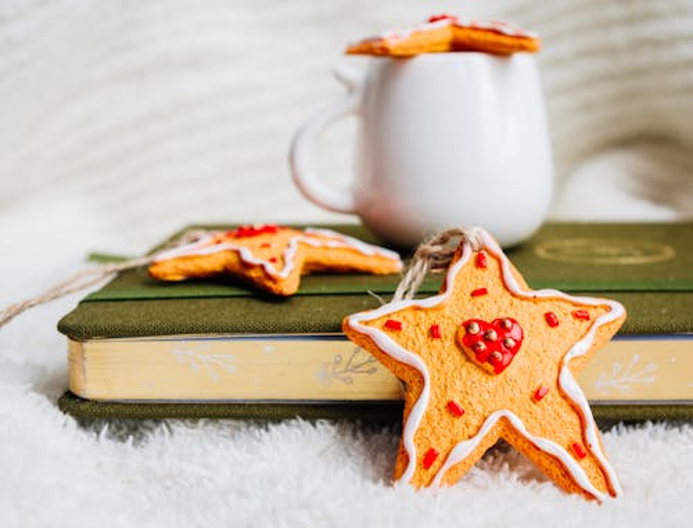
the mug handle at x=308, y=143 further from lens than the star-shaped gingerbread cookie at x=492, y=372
Yes.
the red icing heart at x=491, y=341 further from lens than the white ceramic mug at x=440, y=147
No.
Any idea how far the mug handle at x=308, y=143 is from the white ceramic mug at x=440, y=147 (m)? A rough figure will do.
0.06 meters.
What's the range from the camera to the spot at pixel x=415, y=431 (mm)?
365 millimeters.
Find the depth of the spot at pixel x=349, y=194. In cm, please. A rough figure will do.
50 centimeters.
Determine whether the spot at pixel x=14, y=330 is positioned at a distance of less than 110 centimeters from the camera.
Yes.
